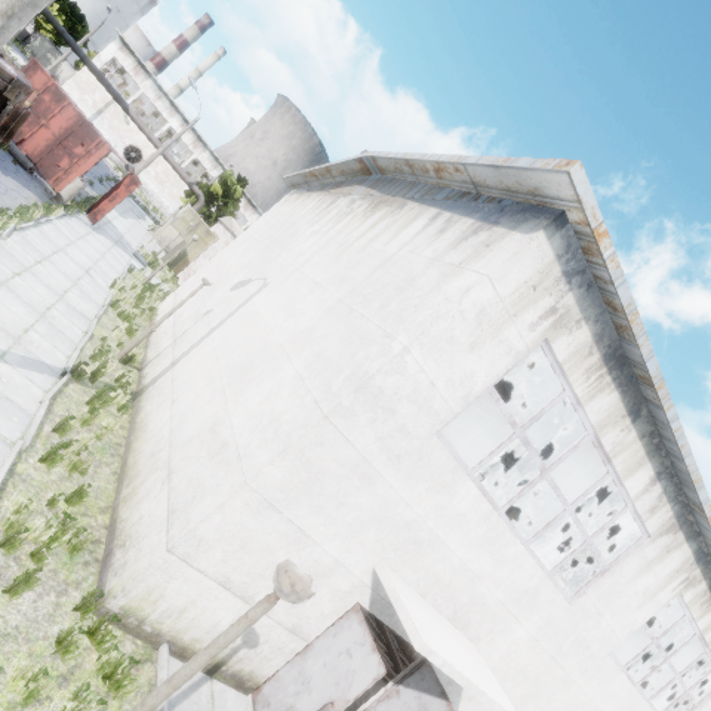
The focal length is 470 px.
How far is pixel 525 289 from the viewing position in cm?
643

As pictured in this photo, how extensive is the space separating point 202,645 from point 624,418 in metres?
7.48

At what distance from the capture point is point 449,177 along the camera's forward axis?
8942 millimetres

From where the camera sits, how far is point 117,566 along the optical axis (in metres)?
6.34

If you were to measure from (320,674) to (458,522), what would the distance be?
10.1ft

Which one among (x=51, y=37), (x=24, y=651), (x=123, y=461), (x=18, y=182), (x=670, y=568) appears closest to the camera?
(x=24, y=651)

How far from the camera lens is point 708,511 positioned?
29.5 ft

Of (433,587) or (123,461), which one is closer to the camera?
(433,587)

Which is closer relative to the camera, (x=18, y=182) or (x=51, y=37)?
(x=18, y=182)

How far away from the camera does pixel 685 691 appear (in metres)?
12.5

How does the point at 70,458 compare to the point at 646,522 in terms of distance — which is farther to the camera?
the point at 646,522

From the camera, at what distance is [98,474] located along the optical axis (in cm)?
821

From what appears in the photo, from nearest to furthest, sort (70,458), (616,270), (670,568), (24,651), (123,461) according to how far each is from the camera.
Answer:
(24,651), (616,270), (70,458), (123,461), (670,568)

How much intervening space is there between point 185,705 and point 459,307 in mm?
6404

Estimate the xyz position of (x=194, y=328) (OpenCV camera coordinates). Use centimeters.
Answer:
(-462, -78, 1349)

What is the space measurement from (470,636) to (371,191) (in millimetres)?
10412

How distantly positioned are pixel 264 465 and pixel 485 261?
3.97m

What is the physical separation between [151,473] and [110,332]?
7643 millimetres

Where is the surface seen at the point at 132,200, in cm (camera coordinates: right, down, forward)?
(-2105, -1455, 4471)

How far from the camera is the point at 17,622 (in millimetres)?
4945

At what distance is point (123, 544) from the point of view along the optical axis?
6694mm

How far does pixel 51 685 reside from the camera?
14.8 ft

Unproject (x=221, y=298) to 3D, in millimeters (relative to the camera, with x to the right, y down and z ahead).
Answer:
(-4026, -1699, 14140)
